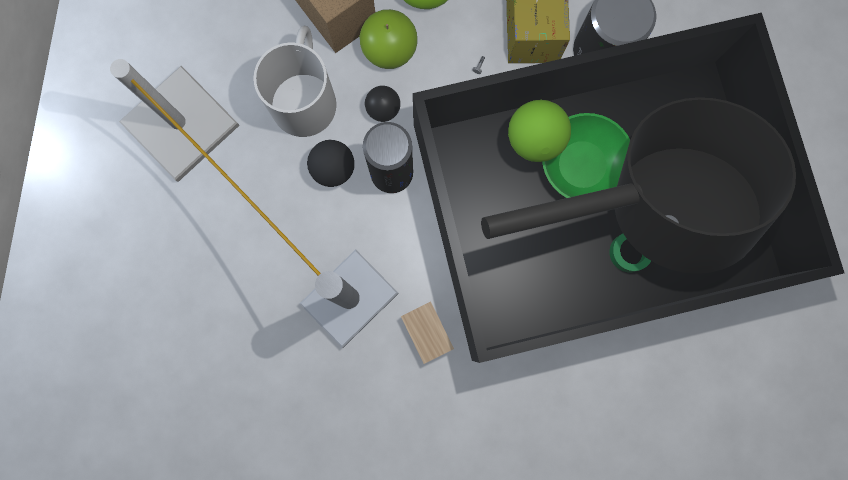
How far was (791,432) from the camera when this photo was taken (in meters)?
0.903

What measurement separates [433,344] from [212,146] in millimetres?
363

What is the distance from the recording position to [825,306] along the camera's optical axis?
3.029 feet

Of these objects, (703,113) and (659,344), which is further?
(659,344)

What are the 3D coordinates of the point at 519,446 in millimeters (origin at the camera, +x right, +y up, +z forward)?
(113, -244, 899)

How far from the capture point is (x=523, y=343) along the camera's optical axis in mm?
797

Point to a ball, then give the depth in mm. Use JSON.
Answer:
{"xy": [382, 103], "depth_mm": 911}

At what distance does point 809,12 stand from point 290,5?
66.4 centimetres

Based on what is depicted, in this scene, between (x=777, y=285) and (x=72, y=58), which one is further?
(x=72, y=58)

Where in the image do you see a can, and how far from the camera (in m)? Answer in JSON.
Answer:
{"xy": [615, 24], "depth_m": 0.856}

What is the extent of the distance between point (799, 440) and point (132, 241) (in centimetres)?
83.5

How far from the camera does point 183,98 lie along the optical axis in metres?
0.940

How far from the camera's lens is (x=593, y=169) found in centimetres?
93.8

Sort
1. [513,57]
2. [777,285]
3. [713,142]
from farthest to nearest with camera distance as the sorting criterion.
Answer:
[513,57] → [713,142] → [777,285]

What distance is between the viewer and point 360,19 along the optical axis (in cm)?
92.4

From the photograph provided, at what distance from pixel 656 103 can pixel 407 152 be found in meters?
0.350

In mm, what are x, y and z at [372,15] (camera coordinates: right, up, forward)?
(-62, 270, 915)

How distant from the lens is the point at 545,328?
36.03 inches

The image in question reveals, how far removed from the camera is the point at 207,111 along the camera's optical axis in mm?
938
